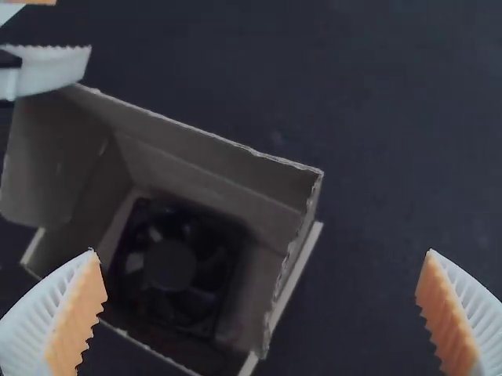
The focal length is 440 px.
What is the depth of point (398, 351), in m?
0.34
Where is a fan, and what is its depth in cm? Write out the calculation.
Position in the image: (173, 262)
Opposite edges: (117, 248), (228, 283)
Size in pixels = sqrt((228 - 117)^2 + (283 - 248)^2) = 116 px
Real size: about 9.5 cm
Distance = focal length * real size / size in pixels = 440 * 9.5 / 116 = 36.0 cm
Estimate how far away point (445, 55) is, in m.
0.51
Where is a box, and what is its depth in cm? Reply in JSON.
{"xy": [88, 152], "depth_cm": 29.1}
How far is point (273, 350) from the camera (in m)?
0.33
